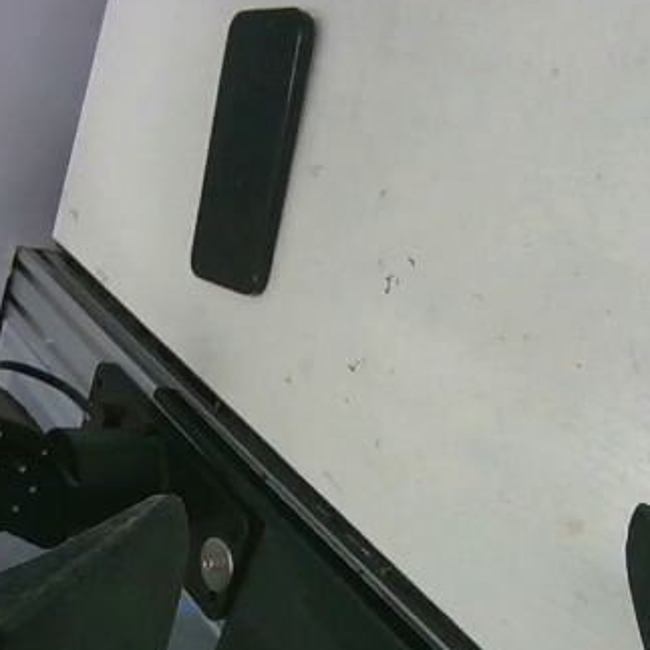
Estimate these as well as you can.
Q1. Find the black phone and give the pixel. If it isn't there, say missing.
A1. (252,149)

